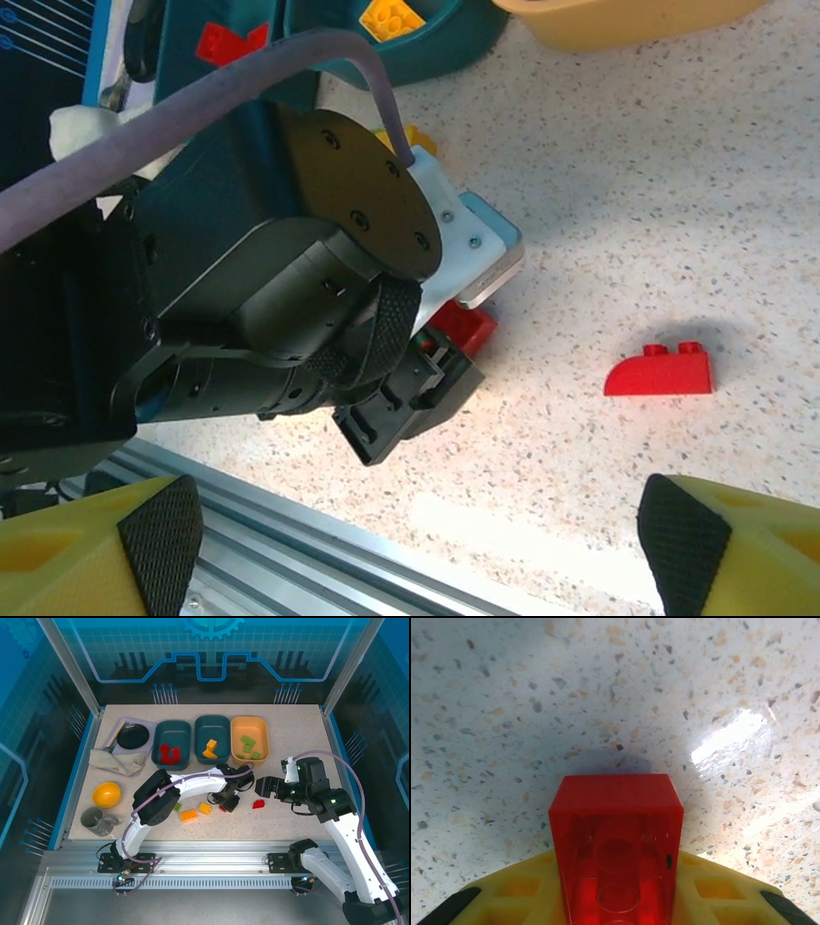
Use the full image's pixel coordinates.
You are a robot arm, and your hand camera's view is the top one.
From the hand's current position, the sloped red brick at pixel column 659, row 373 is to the right.
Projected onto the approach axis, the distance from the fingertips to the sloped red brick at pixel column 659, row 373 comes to 13 cm.
